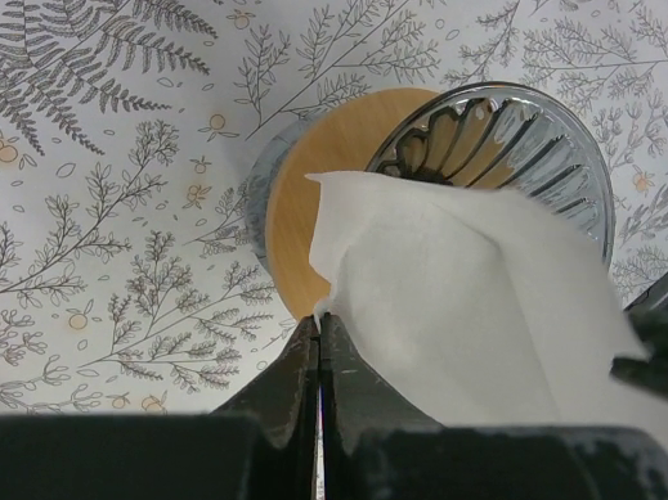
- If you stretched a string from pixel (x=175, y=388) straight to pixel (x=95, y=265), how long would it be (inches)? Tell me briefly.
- Just about 3.4 inches.
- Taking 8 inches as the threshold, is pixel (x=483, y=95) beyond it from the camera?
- nope
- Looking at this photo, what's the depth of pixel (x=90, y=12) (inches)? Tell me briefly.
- Roughly 9.9 inches from the viewpoint.
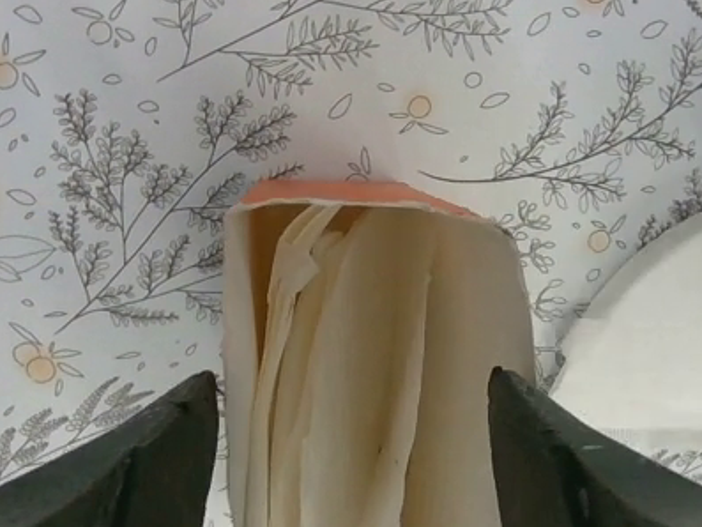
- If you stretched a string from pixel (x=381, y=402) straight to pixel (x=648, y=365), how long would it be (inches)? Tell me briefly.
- Just about 6.2 inches.
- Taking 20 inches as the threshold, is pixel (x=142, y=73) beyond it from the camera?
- nope
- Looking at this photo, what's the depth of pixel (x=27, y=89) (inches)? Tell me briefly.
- Roughly 9.7 inches from the viewpoint.
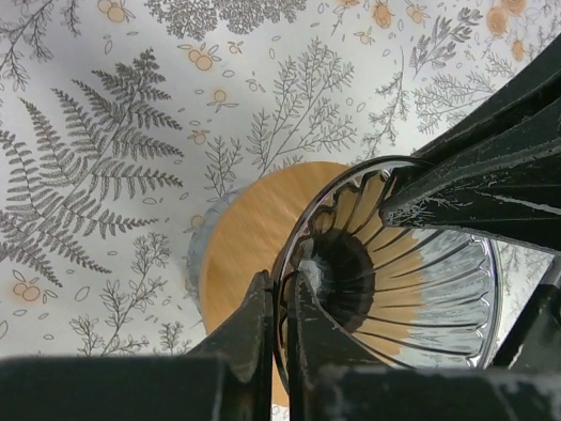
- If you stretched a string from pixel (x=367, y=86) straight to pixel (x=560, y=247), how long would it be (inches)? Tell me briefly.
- Just about 9.1 inches.
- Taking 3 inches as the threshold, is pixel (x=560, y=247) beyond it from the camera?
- yep
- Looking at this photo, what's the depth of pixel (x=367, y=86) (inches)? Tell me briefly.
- Roughly 13.7 inches from the viewpoint.
